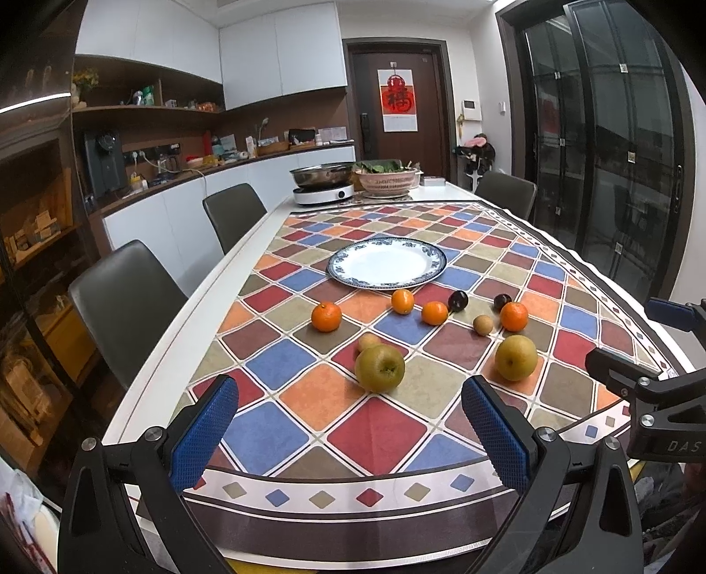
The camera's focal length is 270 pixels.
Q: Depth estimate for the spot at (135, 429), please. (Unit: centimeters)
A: 22.5 cm.
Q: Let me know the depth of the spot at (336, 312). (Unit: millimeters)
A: 353 mm.
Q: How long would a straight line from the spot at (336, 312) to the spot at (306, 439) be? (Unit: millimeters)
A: 171 mm.
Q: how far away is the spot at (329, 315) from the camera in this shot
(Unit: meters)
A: 0.346 m.
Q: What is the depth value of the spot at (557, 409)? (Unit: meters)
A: 0.202 m.
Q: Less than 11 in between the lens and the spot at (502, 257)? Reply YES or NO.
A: NO.
